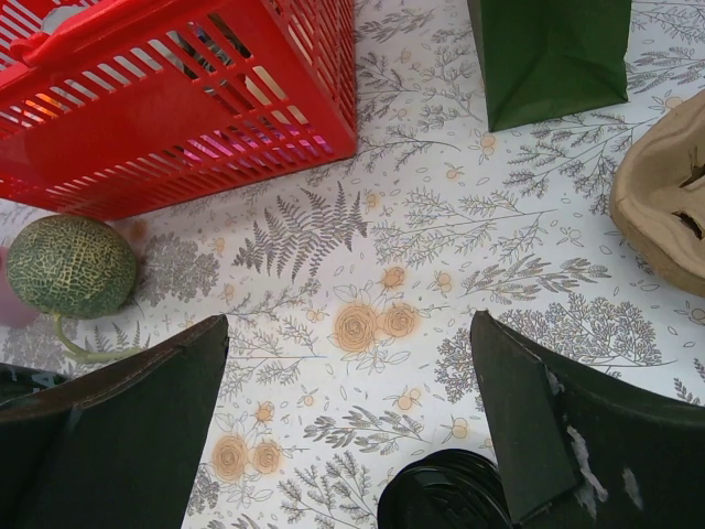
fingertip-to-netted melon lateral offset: left 27.8 centimeters
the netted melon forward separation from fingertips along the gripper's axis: 19.3 centimeters
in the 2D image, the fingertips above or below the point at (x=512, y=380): above
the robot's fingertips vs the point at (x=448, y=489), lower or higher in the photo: higher
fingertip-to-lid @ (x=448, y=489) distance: 18.8 centimeters
